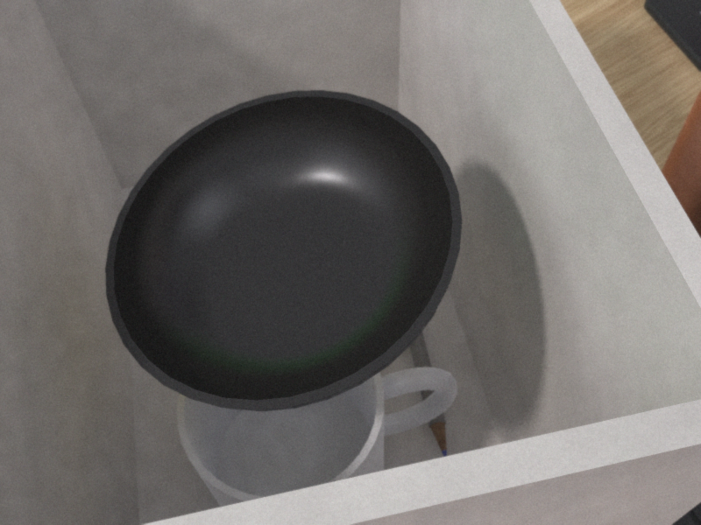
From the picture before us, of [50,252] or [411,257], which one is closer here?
[411,257]

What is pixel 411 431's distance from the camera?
0.376 metres

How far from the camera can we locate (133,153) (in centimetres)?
45.0

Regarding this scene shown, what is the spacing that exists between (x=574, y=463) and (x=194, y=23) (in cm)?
31.5

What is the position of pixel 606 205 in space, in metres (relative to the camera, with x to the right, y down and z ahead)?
(0.070, -0.016, 0.201)

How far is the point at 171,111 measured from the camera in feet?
1.407

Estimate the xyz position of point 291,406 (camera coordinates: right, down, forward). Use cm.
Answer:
(-1.7, 4.1, 20.9)

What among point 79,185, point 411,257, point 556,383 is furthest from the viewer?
point 79,185

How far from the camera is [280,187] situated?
0.916 feet

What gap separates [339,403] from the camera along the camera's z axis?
382mm

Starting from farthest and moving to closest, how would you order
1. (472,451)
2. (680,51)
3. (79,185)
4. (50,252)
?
1. (680,51)
2. (79,185)
3. (50,252)
4. (472,451)

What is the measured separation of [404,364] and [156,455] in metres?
0.137

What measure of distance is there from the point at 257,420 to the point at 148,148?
0.183 metres

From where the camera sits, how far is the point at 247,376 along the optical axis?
0.239m

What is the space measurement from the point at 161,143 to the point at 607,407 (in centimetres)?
31.6

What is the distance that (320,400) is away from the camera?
0.212 metres

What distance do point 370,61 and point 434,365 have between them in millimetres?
179

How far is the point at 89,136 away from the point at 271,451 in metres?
0.202

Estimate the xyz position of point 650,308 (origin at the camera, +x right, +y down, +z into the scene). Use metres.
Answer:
(0.077, 0.012, 0.188)

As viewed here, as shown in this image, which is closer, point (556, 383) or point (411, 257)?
point (411, 257)

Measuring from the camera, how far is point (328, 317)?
0.250 meters

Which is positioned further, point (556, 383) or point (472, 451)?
point (556, 383)

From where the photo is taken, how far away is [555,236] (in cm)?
24.3
